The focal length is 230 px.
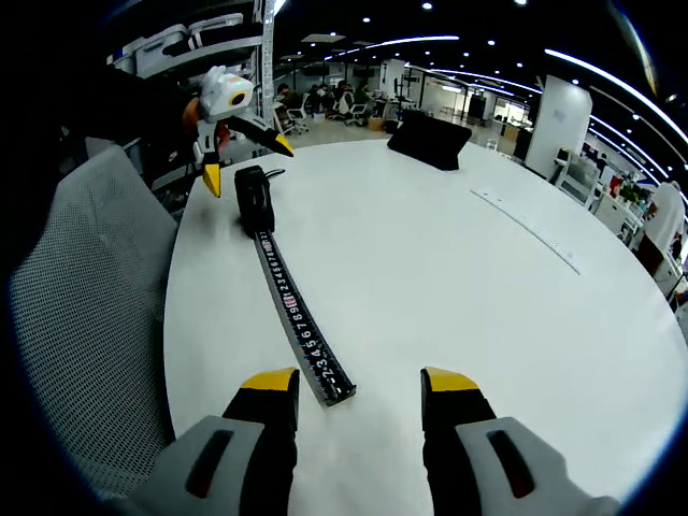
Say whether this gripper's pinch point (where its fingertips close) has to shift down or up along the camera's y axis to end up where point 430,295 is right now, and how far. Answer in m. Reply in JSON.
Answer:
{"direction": "up", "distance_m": 0.029}

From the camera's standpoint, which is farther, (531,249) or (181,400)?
(531,249)

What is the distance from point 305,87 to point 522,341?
6.291 m

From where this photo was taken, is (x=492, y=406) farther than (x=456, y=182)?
No

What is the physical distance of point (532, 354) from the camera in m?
0.173

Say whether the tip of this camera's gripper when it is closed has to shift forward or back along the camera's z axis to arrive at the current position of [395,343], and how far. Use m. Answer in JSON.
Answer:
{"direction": "forward", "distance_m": 0.067}

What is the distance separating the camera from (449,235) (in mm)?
315

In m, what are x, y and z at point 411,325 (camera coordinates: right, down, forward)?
(0.056, 0.058, 0.207)

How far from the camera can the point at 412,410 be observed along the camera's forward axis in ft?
0.485

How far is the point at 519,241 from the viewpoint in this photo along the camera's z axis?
320 mm

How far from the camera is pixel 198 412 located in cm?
12.8

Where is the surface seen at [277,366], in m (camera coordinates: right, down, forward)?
(-0.063, 0.086, 0.172)

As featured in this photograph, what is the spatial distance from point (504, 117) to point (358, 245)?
6.546 metres

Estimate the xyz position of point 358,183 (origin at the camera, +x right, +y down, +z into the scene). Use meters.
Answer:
(0.011, -0.161, 0.433)

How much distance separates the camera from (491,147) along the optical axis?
3795mm

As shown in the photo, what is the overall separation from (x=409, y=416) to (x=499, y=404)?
3.38 inches

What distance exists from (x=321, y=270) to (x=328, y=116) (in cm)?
528.6

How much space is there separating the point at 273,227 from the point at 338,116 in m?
5.065

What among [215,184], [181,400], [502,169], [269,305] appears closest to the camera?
[181,400]

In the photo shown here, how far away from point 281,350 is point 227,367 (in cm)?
5.3

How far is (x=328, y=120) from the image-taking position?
4.346m

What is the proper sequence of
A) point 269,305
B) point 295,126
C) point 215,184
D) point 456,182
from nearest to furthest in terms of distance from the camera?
1. point 269,305
2. point 215,184
3. point 456,182
4. point 295,126

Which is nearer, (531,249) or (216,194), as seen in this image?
(216,194)

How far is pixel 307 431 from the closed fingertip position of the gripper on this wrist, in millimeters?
73

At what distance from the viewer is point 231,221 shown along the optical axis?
327 mm

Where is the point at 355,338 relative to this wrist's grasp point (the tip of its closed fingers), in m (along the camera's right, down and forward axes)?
(-0.002, 0.004, 0.071)

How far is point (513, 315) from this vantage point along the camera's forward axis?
212mm
